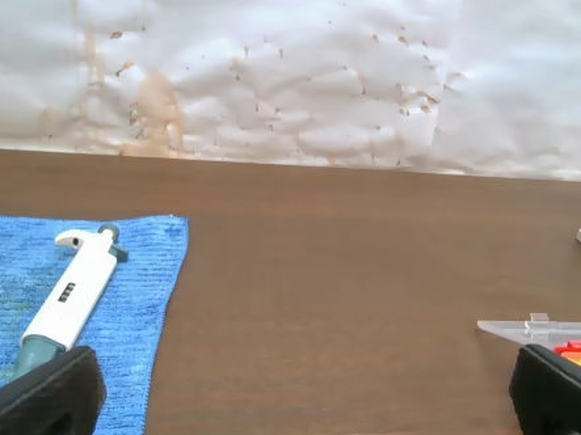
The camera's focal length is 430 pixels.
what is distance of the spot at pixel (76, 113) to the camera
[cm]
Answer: 56.8 centimetres.
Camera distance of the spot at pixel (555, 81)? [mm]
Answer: 601 millimetres.
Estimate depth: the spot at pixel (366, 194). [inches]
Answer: 22.2 inches.
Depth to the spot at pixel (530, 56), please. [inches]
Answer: 22.9 inches.
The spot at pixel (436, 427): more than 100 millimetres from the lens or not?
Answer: Yes.
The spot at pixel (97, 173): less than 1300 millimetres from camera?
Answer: Yes.
